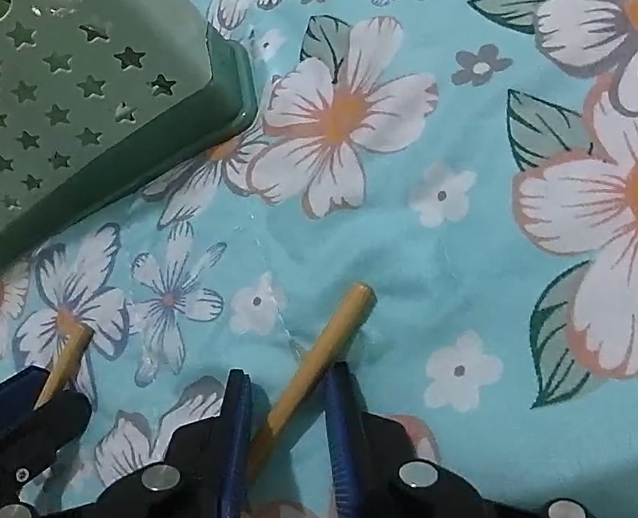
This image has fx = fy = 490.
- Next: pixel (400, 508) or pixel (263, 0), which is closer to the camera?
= pixel (400, 508)
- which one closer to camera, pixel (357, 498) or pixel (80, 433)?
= pixel (357, 498)
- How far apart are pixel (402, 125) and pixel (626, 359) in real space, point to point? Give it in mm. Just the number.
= 87
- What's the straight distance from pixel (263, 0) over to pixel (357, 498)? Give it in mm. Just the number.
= 196
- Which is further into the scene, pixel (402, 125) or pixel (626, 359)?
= pixel (402, 125)
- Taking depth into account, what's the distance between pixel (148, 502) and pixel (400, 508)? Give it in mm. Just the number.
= 41
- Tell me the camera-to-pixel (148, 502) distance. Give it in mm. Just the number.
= 69
